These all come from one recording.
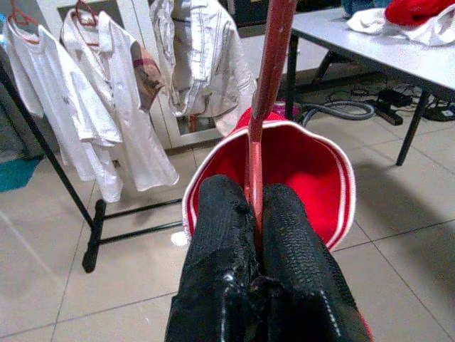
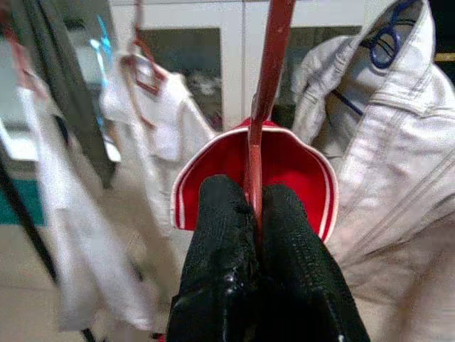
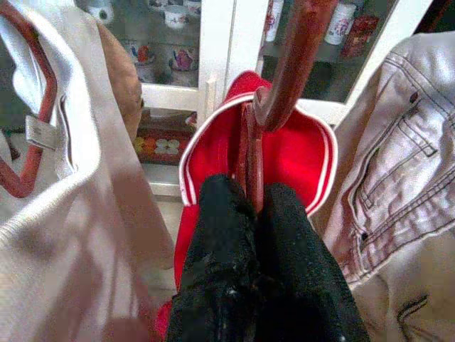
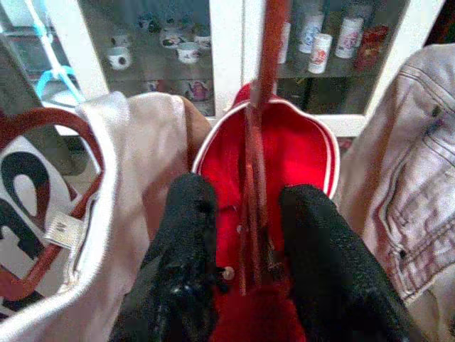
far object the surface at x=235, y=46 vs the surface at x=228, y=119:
The surface at x=235, y=46.
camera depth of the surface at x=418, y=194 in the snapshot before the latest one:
26 cm.
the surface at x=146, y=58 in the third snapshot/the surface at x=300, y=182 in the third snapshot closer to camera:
The surface at x=300, y=182 in the third snapshot.
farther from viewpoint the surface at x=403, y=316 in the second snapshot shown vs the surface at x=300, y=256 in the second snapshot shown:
The surface at x=403, y=316 in the second snapshot shown.
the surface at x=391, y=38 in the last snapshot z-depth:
62 cm.
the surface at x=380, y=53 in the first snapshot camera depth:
50 cm.
